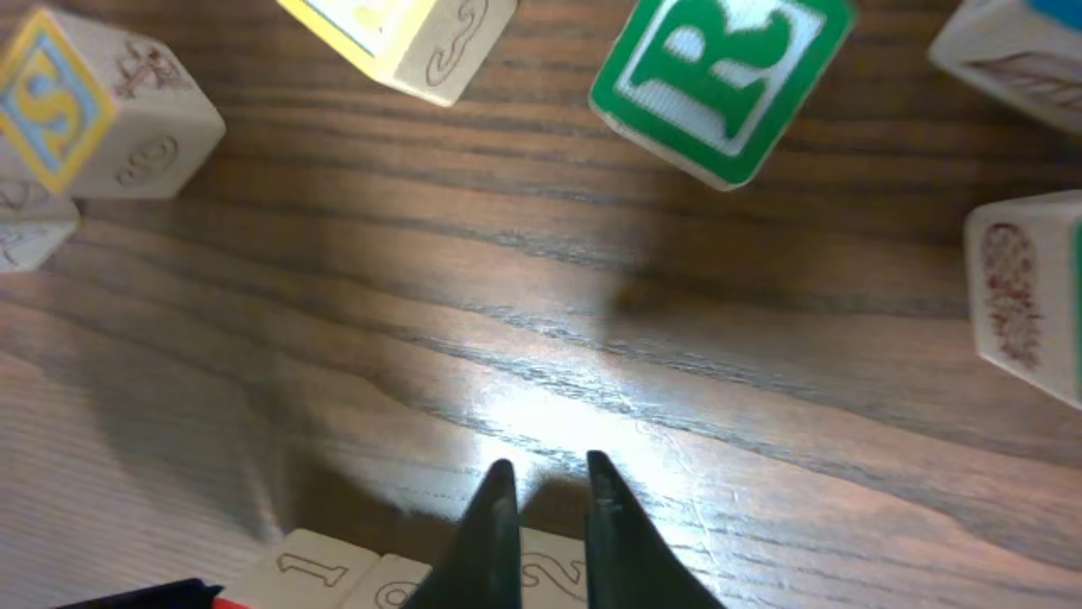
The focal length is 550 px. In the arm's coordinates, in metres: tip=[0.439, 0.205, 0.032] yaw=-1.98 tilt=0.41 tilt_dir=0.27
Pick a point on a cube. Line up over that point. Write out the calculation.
Cube: pixel (1023, 244)
Spot straight below the gripper: (577, 428)
Offset right in the image ~ 0.076 m
Offset up in the image ~ 0.046 m
Image right, in the arm's axes = (cos(yaw), sin(yaw)) = (cos(-1.98), sin(-1.98)) = (-0.398, -0.917)
Image up, in the arm's axes = (-sin(yaw), cos(yaw)) = (0.917, -0.398)
Move = offset right * image right + offset up * image up = 0.076 * (-0.398, -0.917) + 0.046 * (0.917, -0.398) = (0.012, -0.088) m
Target = tip + move = (0.439, 0.205) + (0.012, -0.088) = (0.451, 0.117) m
Length of the move = sqrt(0.012**2 + (-0.088)**2) = 0.089 m
Already lined up (within 0.02 m)? 0.089 >= 0.02, so no
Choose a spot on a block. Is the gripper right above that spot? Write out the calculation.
Block: pixel (110, 119)
Spot straight below the gripper: (577, 428)
Offset right in the image ~ -0.097 m
Offset up in the image ~ 0.071 m
Image right, in the arm's axes = (cos(yaw), sin(yaw)) = (cos(-1.98), sin(-1.98)) = (-0.398, -0.917)
Image up, in the arm's axes = (-sin(yaw), cos(yaw)) = (0.917, -0.398)
Move = offset right * image right + offset up * image up = -0.097 * (-0.398, -0.917) + 0.071 * (0.917, -0.398) = (0.104, 0.061) m
Target = tip + move = (0.439, 0.205) + (0.104, 0.061) = (0.543, 0.266) m
Length of the move = sqrt(0.104**2 + 0.061**2) = 0.121 m
Lined up (within 0.02 m)? 0.121 >= 0.02, so no
